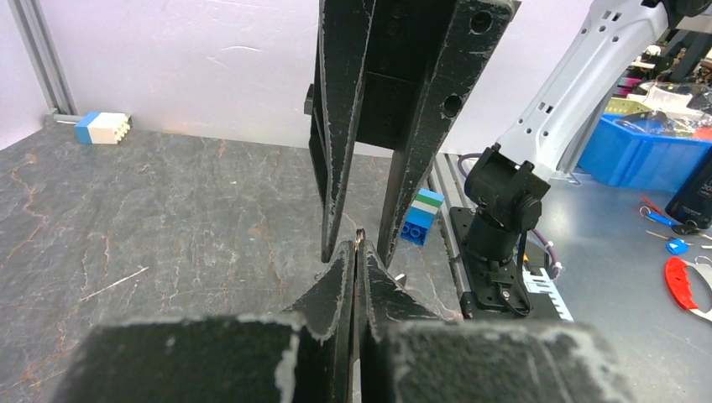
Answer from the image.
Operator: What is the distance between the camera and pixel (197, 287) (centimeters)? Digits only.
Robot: 40
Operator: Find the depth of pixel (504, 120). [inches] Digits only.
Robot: 28
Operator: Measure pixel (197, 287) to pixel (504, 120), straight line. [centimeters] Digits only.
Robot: 62
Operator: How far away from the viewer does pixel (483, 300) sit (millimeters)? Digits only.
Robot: 427
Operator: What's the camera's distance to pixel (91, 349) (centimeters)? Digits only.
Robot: 3
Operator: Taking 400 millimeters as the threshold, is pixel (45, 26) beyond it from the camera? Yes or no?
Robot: Yes.
